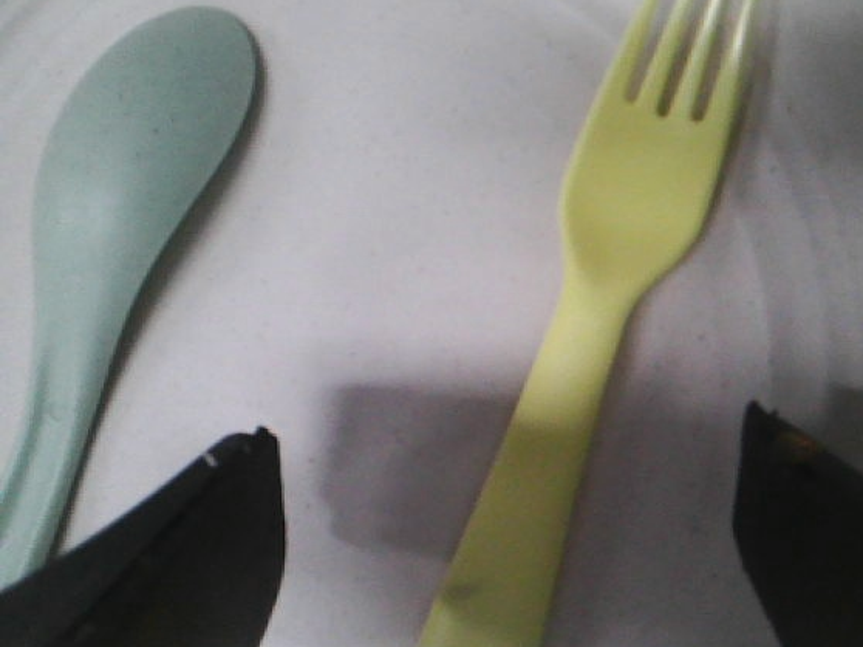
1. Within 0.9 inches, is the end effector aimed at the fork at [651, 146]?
No
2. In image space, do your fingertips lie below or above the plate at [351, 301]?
Below
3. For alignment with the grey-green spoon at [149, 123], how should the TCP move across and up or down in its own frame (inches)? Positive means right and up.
[-2.7, 1.8]
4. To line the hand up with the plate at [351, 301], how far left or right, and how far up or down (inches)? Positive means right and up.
[-1.2, 0.6]
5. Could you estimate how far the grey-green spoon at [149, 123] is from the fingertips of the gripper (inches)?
3.8
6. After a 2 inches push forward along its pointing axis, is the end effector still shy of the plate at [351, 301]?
No
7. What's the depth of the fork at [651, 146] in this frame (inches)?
5.3
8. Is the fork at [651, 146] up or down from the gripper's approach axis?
up
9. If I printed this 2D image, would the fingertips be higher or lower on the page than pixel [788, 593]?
Higher
